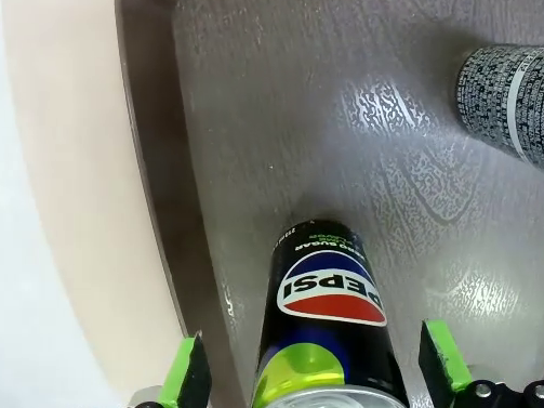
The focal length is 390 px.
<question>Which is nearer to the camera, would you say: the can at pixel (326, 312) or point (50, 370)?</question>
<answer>The can at pixel (326, 312)</answer>
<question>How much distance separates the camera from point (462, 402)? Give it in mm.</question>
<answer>Around 82 mm</answer>
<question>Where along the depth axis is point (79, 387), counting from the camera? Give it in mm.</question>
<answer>Around 275 mm</answer>
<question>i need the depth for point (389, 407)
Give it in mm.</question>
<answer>Around 102 mm</answer>
